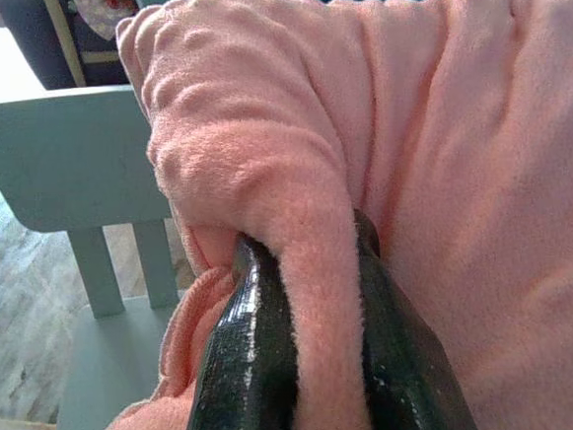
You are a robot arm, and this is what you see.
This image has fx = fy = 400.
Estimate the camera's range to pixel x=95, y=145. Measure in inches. 18.9 inches.
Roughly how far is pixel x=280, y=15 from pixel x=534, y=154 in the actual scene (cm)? 8.1 centimeters.
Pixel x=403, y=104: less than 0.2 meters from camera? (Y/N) Y.
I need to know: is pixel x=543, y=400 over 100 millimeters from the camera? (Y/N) N.
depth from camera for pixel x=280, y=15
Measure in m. 0.124 meters.
